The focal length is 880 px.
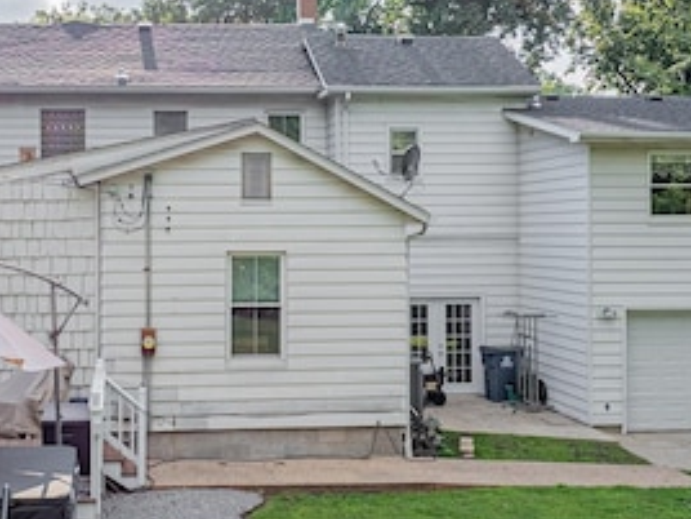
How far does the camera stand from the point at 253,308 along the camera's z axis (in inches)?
452

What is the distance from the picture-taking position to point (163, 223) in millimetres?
11100

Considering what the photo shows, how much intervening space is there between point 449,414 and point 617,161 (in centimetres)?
494

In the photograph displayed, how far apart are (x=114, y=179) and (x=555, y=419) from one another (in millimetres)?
8445

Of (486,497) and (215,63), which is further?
(215,63)

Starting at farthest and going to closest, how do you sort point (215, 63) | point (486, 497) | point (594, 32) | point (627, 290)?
point (594, 32) → point (215, 63) → point (627, 290) → point (486, 497)

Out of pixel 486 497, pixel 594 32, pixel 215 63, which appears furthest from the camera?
pixel 594 32

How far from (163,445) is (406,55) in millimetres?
10667

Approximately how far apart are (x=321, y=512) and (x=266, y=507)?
0.60 metres

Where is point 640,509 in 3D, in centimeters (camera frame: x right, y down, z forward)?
(315, 271, 1025)

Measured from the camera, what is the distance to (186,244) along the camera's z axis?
36.7 feet

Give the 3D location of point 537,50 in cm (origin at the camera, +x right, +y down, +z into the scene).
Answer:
(687, -768, 3341)

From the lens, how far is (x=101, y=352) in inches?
430

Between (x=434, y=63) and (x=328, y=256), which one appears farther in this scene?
(x=434, y=63)

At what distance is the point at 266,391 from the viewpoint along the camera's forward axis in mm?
11458

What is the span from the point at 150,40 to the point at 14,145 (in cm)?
424

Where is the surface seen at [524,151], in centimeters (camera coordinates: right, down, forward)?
(329, -206, 1721)

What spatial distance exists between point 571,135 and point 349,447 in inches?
255

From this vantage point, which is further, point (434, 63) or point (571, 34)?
point (571, 34)

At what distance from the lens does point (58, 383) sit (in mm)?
8808

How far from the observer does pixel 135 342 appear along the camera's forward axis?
1103 centimetres

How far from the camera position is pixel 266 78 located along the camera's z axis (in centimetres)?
1730

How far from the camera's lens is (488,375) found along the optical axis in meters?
16.7
